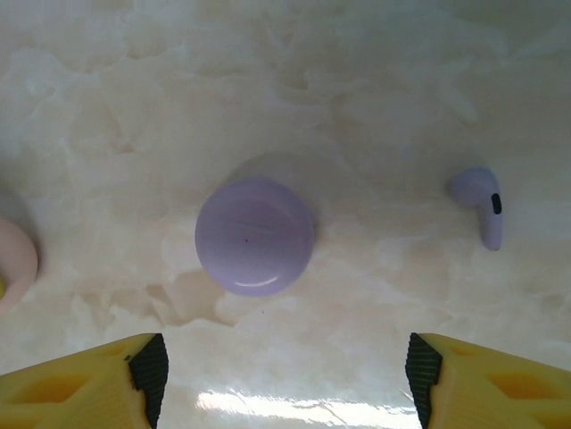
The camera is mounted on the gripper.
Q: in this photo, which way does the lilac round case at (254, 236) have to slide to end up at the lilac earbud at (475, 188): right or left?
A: right
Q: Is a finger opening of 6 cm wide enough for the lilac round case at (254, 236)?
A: yes
